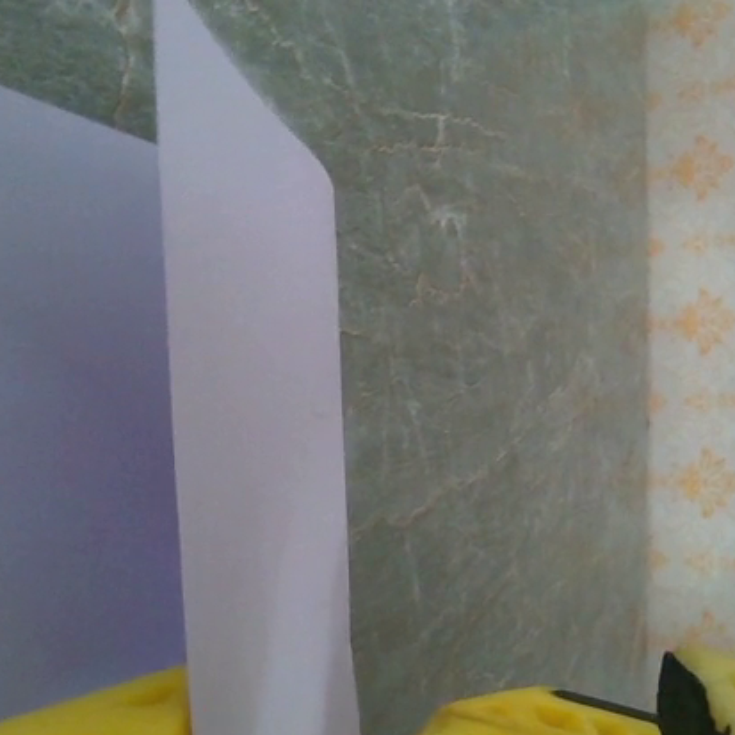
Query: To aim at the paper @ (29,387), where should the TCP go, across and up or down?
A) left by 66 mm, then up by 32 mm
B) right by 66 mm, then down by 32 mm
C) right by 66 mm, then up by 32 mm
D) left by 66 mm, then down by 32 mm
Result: A)
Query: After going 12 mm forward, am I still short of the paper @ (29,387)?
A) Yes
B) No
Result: A)
